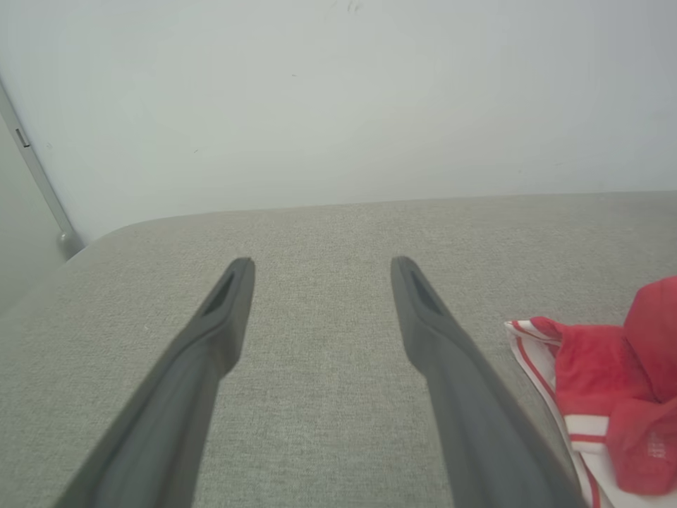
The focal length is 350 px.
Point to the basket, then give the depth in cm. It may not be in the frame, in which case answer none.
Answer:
none
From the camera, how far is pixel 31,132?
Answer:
67 cm
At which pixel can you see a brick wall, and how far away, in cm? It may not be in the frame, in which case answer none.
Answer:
none
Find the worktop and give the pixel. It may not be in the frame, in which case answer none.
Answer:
322,424
